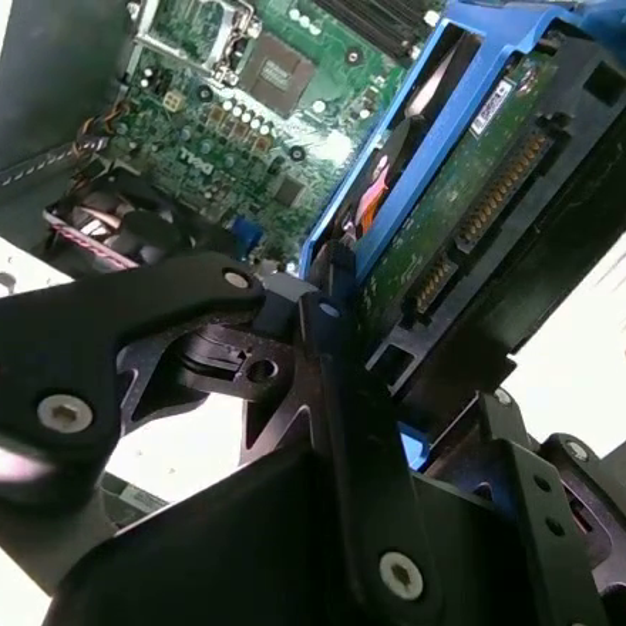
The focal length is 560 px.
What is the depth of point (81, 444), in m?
0.07
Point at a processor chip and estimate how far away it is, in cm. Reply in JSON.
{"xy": [276, 77], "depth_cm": 37.6}
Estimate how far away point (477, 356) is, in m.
0.12
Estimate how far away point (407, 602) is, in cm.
6.3
